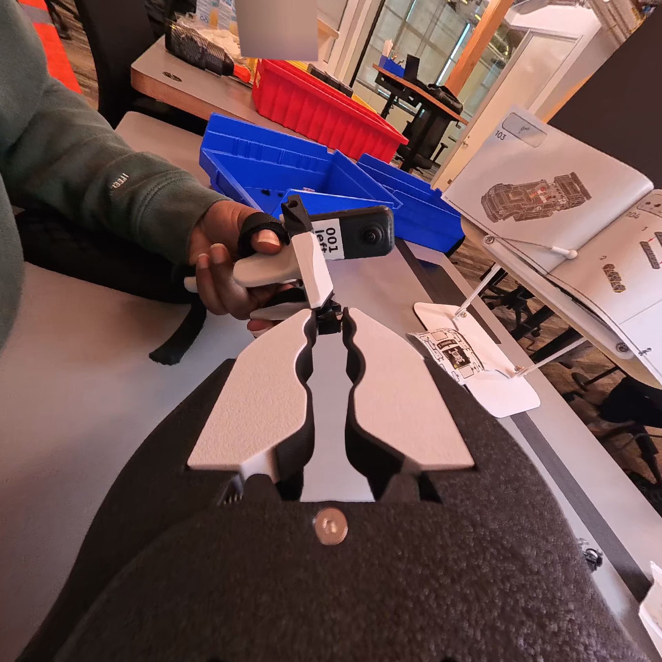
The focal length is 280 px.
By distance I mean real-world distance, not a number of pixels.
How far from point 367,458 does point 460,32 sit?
7.270 m

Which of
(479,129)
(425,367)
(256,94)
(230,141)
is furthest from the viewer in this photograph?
(479,129)

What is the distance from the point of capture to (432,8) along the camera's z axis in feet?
15.184

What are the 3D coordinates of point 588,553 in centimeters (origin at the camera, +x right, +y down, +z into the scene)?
(26.4, 22.8, 28.4)

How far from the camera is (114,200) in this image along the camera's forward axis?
243mm

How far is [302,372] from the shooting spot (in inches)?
3.79

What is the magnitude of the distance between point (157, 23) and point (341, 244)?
2852mm

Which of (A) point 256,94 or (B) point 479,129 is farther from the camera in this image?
(B) point 479,129

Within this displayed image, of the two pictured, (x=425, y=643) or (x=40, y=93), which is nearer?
(x=425, y=643)

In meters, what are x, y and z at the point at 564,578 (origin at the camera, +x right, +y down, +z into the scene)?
(0.039, 0.041, 0.046)

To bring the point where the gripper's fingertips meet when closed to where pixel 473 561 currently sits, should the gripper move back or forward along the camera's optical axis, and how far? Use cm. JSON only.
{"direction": "back", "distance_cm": 9.9}

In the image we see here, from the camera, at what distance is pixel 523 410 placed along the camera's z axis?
0.423 metres

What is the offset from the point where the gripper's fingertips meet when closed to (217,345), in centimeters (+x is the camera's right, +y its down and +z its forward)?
(-11.2, 2.3, 12.9)

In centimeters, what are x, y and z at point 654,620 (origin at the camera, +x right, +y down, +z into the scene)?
(30.7, 27.4, 26.3)

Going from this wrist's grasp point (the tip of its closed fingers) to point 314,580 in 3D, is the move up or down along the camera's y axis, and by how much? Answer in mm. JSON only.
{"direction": "down", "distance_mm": 47}

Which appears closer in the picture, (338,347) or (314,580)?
(314,580)

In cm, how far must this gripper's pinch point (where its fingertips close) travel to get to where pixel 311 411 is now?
7.5

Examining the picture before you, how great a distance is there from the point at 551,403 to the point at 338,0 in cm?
743.5

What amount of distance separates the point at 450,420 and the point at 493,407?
0.389 m

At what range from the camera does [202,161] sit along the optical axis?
44.1cm

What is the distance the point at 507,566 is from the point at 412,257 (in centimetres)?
67.1

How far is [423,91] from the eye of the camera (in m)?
2.573

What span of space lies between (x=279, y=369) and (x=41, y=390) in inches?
8.28

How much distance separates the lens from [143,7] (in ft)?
2.873

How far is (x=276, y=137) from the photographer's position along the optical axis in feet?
1.642

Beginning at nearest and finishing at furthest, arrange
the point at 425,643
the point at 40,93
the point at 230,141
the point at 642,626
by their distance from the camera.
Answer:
the point at 425,643
the point at 40,93
the point at 642,626
the point at 230,141

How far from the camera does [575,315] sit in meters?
0.330
